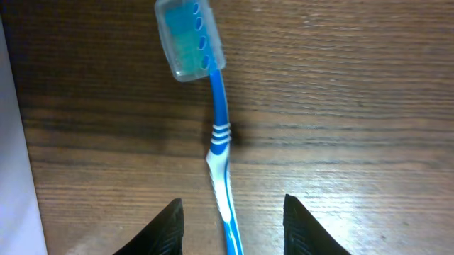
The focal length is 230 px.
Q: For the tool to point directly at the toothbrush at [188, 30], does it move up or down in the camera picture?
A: up
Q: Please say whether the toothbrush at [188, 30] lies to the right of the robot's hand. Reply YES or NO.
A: NO
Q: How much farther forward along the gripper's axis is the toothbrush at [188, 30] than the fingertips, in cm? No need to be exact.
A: 3
